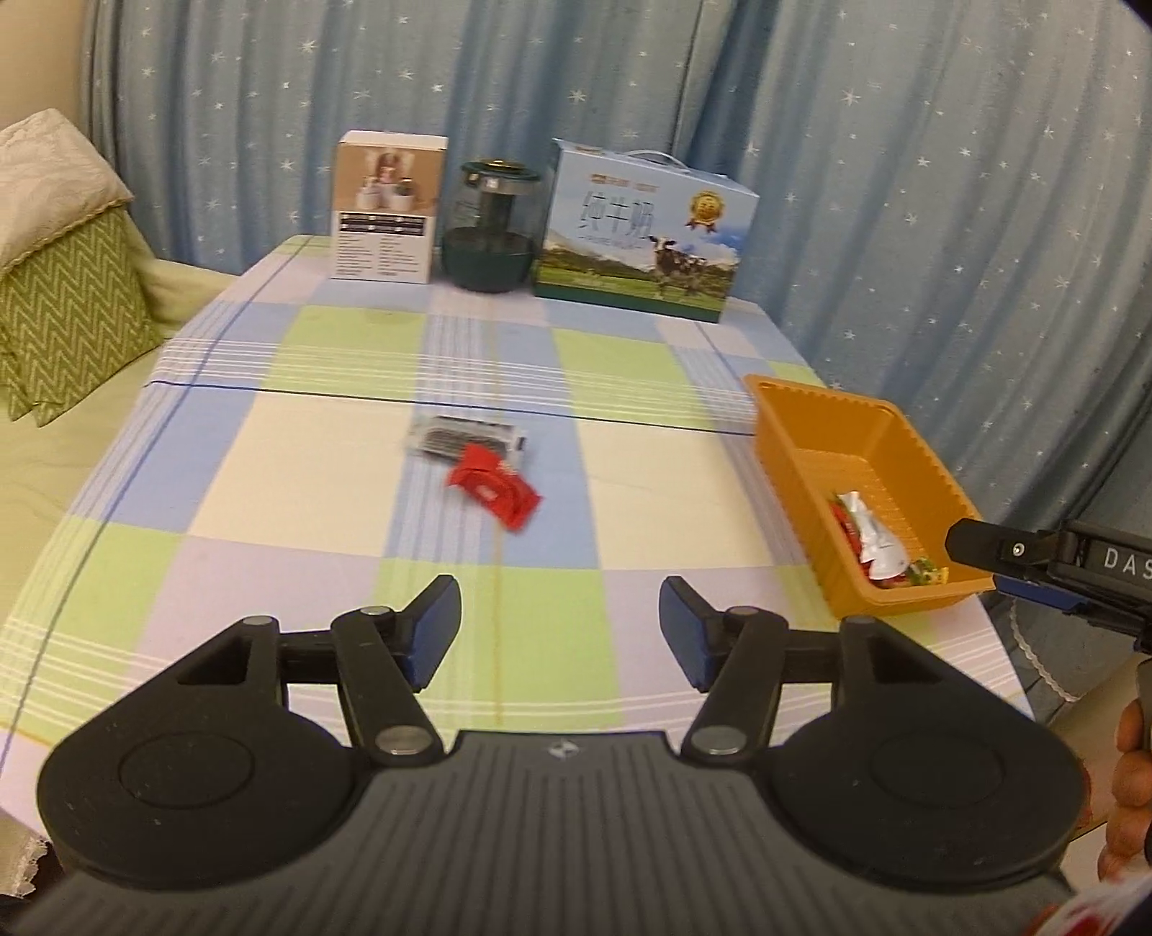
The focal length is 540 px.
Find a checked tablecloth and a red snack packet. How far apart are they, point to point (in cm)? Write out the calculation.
Checked tablecloth: at (289, 469), depth ≈ 37.3 cm
Red snack packet: at (494, 488), depth ≈ 37.7 cm
Difference across the image ≈ 16.0 cm
Depth difference = 37.7 - 37.3 = 0.4 cm
Total distance = sqrt(difference across the image^2 + depth difference^2) = sqrt(16.0^2 + 0.4^2) = 16.0 cm
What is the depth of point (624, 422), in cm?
50.8
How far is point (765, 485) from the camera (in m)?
0.477
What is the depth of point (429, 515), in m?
0.372
